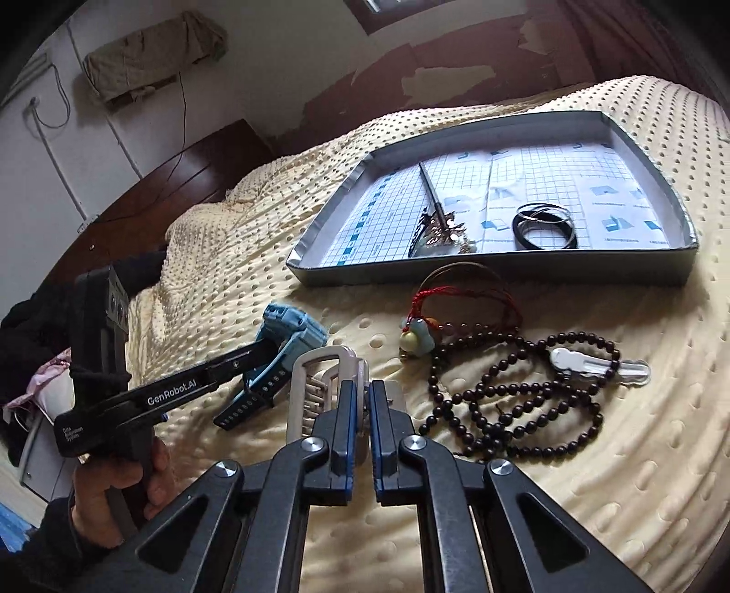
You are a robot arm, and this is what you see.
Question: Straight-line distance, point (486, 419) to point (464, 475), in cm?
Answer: 5.6 cm

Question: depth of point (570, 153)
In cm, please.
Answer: 19.5 cm

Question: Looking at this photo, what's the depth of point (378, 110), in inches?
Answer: 37.7 in

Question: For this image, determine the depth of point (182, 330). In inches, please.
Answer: 13.1 in

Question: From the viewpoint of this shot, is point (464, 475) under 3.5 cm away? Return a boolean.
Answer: False

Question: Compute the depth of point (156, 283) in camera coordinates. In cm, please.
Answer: 66.3 cm

